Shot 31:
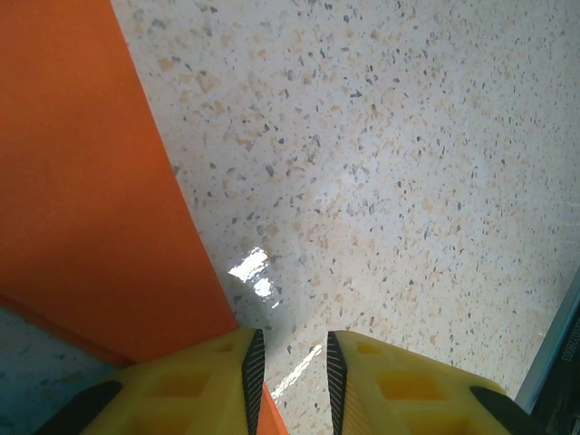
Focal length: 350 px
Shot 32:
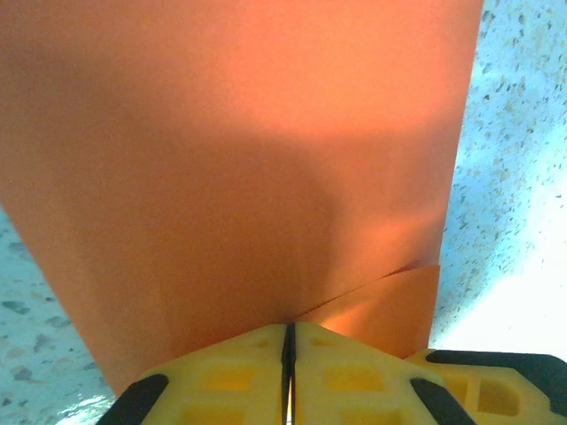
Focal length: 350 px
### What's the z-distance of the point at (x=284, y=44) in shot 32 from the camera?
I'd estimate 6.1 cm.

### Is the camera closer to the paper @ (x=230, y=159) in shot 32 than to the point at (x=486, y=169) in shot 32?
Yes

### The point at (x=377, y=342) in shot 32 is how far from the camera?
Roughly 11.4 cm from the viewpoint.

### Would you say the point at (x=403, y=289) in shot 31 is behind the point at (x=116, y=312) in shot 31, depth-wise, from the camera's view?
Yes

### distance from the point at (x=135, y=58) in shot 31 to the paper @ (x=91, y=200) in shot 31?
Around 3.1 cm.

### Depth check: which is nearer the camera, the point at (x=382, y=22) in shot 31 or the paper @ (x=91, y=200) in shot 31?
Going with the paper @ (x=91, y=200) in shot 31.

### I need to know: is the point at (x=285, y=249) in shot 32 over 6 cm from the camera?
Yes

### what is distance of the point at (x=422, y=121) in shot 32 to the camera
The depth is 8.5 cm.

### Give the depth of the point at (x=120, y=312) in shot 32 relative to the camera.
Approximately 6.5 cm.

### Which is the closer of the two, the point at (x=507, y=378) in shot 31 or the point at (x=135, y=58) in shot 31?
The point at (x=135, y=58) in shot 31 is nearer the lens.

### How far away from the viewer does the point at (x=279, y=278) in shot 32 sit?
Estimated at 8.2 cm.

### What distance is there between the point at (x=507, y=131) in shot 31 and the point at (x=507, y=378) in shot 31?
Roughly 15.0 cm in a straight line.

